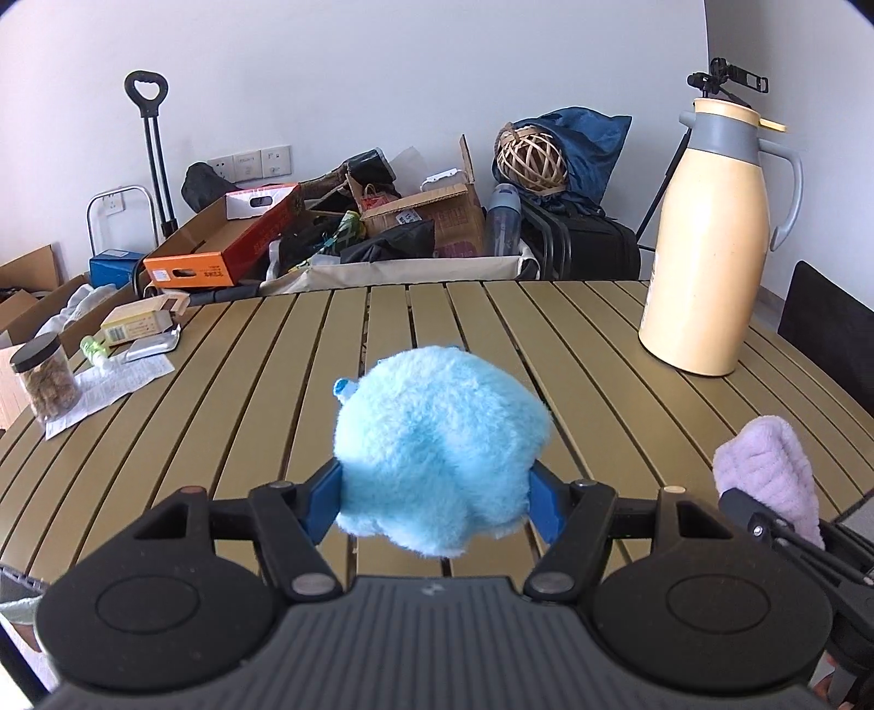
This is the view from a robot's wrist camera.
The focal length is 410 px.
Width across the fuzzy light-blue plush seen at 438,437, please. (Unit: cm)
roughly 7.0 cm
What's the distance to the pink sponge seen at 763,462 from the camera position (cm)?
About 15.8 cm from the camera.
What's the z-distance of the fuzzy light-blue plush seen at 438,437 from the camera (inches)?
Approximately 5.2 in.
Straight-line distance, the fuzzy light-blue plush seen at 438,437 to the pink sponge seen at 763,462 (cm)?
It comes to 17.5 cm.
